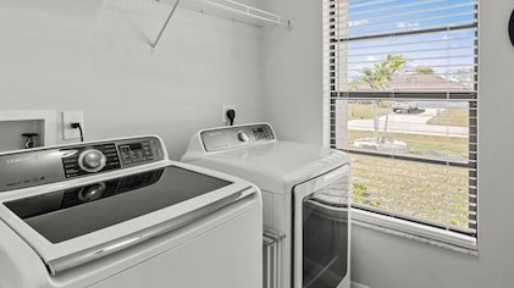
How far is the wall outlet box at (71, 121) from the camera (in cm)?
144.6
